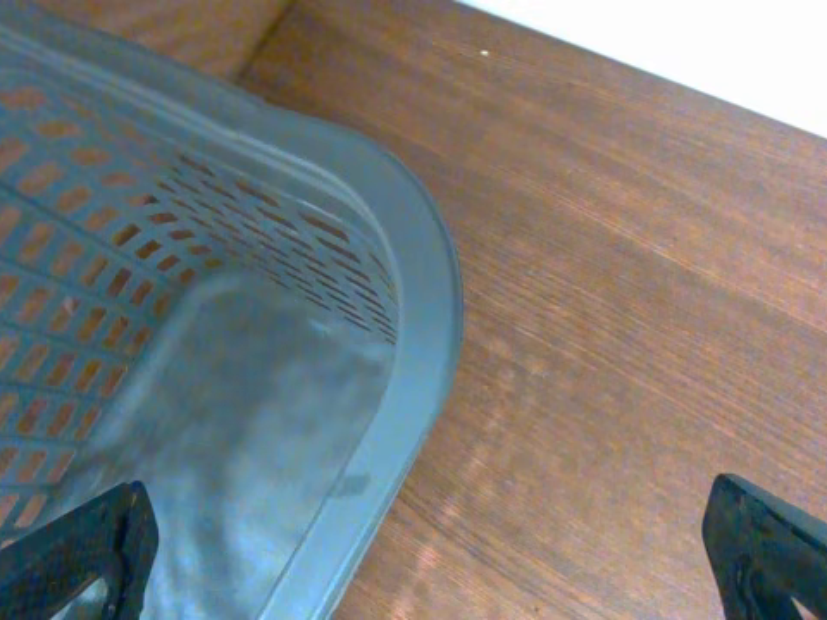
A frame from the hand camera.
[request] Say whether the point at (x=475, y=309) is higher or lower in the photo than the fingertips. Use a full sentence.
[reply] In the photo, the point at (x=475, y=309) appears higher than the fingertips.
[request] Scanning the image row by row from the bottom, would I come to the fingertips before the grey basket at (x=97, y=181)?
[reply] Yes.
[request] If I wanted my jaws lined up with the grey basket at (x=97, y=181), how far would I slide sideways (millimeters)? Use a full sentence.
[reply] For the fingers to line up with the grey basket at (x=97, y=181), the hand should shift 211 mm to the left.
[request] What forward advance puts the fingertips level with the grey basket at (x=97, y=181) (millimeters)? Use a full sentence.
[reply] The axial distance from the jaws to the grey basket at (x=97, y=181) is 275 mm.
